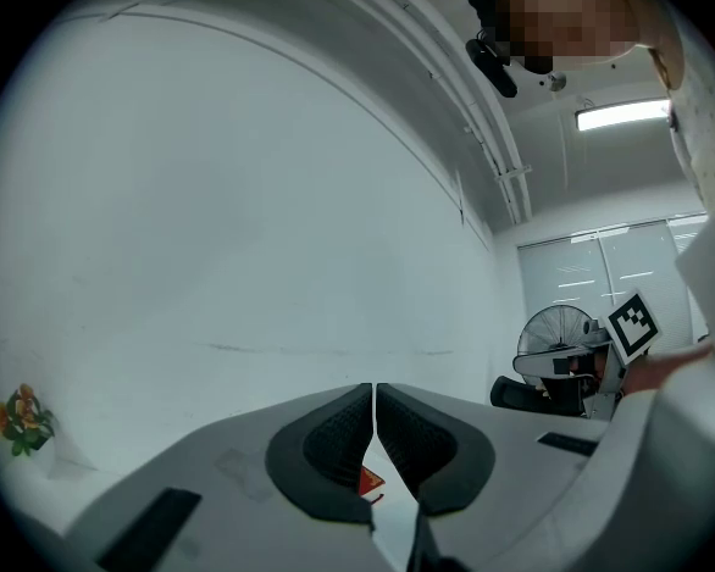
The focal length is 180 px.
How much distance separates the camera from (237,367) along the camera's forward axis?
307 millimetres

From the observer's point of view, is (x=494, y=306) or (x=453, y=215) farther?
(x=494, y=306)

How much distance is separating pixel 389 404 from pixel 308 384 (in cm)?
37.0

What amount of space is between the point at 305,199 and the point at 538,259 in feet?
8.509

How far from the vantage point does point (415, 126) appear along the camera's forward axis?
45.73 inches

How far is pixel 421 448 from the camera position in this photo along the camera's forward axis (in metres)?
0.063

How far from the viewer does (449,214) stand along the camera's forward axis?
1091 mm

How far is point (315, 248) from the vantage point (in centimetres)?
46.1

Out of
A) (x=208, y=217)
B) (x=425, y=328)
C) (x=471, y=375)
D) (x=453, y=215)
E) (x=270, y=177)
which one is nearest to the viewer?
(x=208, y=217)

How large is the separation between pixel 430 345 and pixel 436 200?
82.2 cm

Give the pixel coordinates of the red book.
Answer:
(370,481)

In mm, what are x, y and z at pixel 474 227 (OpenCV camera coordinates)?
(1031, -535, 1433)

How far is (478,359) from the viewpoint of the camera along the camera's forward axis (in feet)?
3.674

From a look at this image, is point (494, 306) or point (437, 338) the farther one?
point (494, 306)

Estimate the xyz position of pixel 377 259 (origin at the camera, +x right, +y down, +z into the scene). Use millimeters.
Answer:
(66, -89, 598)

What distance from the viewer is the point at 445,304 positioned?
86.3 centimetres

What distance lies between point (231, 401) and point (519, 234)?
2915mm

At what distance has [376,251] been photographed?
598 millimetres
